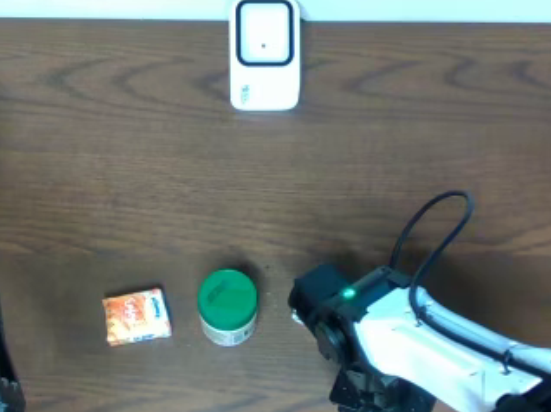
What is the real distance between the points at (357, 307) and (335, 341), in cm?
3.7
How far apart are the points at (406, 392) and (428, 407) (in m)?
0.030
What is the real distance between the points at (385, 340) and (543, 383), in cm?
14.5
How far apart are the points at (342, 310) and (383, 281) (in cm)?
4.5
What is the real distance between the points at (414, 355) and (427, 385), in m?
0.029
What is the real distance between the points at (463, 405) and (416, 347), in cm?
5.4
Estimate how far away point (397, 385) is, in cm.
75.5
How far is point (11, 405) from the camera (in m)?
0.475
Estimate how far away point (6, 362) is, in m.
0.496
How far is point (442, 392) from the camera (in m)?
0.573
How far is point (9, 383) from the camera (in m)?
0.498
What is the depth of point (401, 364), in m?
0.613
